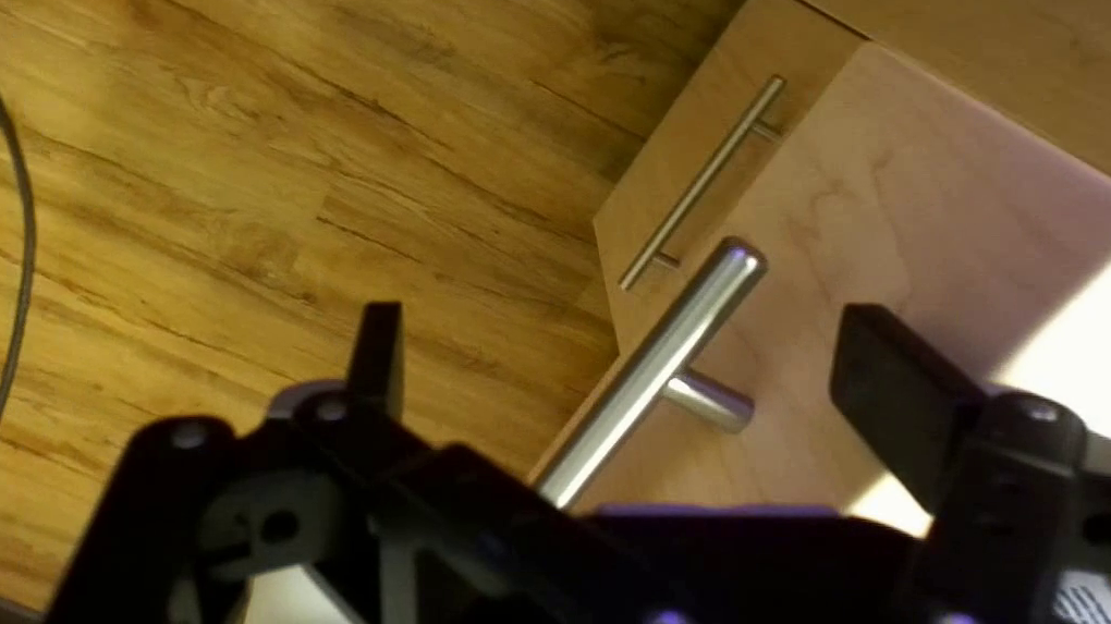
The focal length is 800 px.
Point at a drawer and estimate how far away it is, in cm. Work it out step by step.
Location: (784, 43)
Endpoints: (607, 290), (811, 10)
Size in the image = sqrt((811 - 607)^2 + (290 - 10)^2) = 346 px
Real size: about 29.9 cm
Distance from the camera = focal length * real size / size in the image = 800 * 29.9 / 346 = 69.1 cm
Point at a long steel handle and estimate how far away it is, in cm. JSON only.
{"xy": [751, 124], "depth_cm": 60.3}
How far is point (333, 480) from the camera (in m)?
0.11
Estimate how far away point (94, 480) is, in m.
1.25
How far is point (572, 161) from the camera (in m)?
0.98
